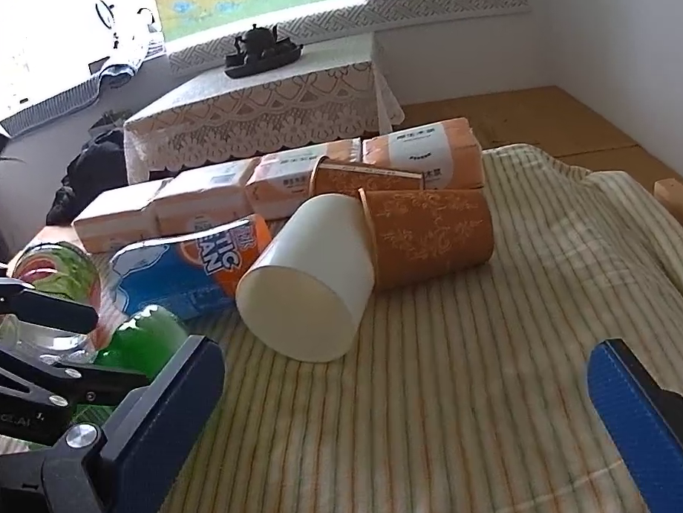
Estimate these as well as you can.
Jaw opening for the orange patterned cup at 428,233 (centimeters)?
5.8 centimetres

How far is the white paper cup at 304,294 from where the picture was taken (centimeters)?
24.4 centimetres

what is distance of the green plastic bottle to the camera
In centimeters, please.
21.0 centimetres

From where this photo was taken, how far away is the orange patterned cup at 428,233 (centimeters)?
29.6 centimetres

